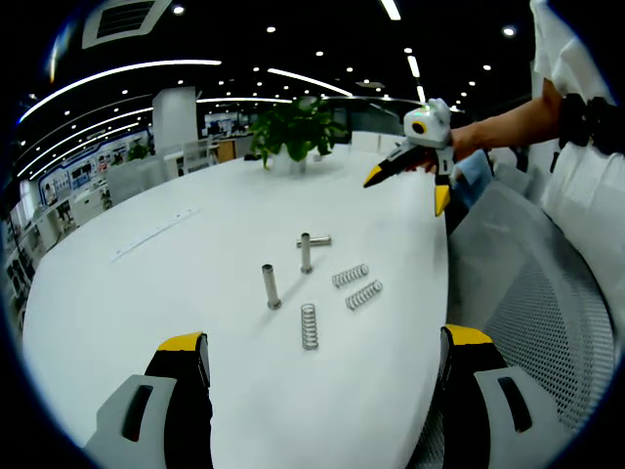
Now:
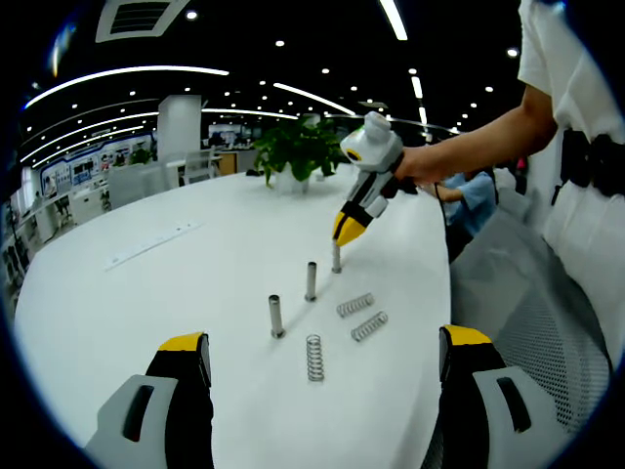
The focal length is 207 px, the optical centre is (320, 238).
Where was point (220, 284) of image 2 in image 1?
[218, 262]
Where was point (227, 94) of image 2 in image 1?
[221, 83]
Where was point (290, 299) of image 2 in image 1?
[285, 270]
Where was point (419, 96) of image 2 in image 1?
[416, 75]
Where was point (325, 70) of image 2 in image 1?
[319, 53]
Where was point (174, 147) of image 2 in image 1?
[171, 139]
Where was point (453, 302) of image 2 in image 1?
[451, 273]
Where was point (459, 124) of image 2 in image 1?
[458, 103]
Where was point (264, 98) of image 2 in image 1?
[259, 84]
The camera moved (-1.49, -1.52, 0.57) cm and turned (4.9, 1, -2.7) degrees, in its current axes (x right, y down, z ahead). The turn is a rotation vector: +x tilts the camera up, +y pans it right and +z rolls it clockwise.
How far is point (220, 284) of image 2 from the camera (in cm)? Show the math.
Match in image 1: (218, 262)
Lens distortion: too large to triangulate
Estimated depth ≈ 29.0 cm
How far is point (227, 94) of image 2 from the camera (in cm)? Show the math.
Match in image 1: (221, 83)
Lens distortion: too large to triangulate
Estimated depth ≈ 448.2 cm
